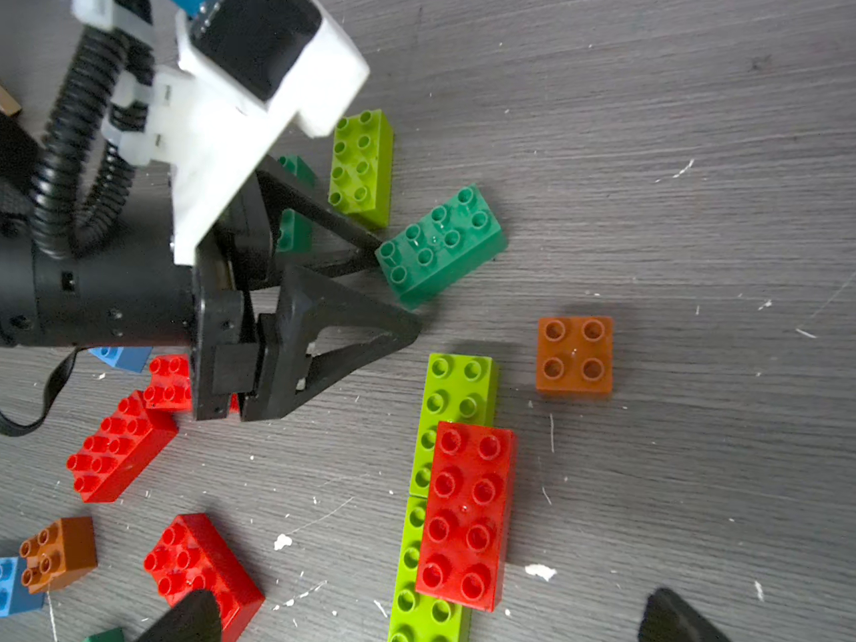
If you rotated this photo by 180 degrees, would the orange square brick near (575,340) be the lower of the two, compared with the green brick near (455,237)?
[1] yes
[2] no
=> 2
If the items were listed from top to bottom as they appear in the image, would the orange square brick near (575,340) come before the adjoining red oblong brick near (472,468)?
[1] no
[2] yes
=> 2
After mirroring the image top-to-bottom, which would appear higher, the adjoining red oblong brick near (472,468) or the green brick near (455,237)?
[1] the green brick
[2] the adjoining red oblong brick
=> 2
If the left half of the photo were blacked out, could you still see the orange square brick near (575,340)?
[1] yes
[2] no
=> 1
